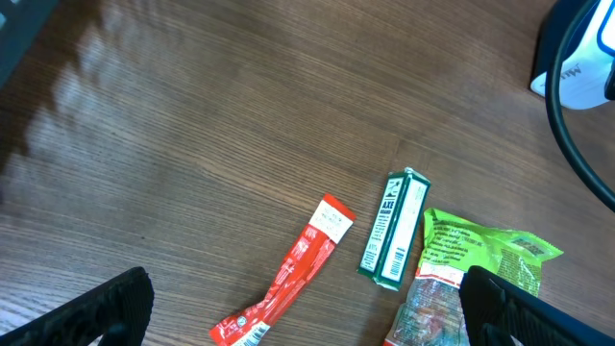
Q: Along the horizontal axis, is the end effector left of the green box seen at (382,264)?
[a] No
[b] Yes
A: [b] Yes
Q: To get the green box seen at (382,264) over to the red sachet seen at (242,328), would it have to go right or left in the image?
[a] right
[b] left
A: [b] left
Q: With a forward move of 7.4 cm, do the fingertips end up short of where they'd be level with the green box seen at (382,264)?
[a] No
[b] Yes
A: [b] Yes
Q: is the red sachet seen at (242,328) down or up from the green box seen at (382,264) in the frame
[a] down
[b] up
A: [a] down
